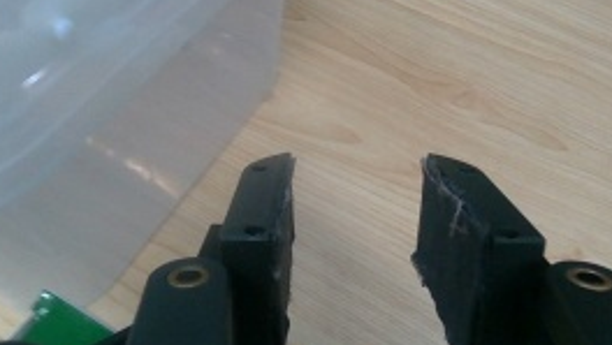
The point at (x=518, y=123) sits 27.1 centimeters from the camera.
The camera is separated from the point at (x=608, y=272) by 7.0 centimeters.
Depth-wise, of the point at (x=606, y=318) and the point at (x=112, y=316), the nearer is the point at (x=606, y=318).
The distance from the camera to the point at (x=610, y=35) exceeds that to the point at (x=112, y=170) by 14.6 centimeters.
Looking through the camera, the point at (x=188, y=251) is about 21.3 centimeters away.
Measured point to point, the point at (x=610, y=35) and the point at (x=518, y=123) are 11.2 centimeters apart.
